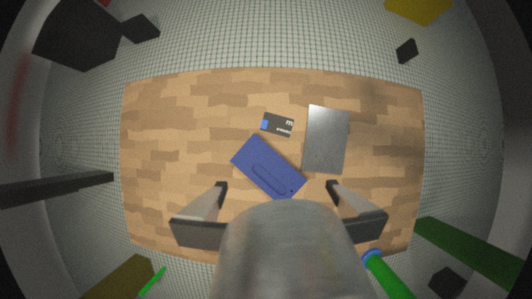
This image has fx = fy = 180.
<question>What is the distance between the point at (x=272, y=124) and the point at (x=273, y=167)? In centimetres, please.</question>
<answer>~11.9 cm</answer>
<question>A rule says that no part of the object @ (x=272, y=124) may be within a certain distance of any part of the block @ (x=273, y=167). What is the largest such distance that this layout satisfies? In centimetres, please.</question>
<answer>~1.8 cm</answer>
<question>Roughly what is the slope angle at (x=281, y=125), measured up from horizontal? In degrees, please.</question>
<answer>~0°</answer>
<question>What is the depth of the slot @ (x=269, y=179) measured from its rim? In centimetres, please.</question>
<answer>~0.8 cm</answer>
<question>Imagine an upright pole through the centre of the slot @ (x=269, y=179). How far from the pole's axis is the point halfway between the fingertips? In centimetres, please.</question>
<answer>~5.6 cm</answer>
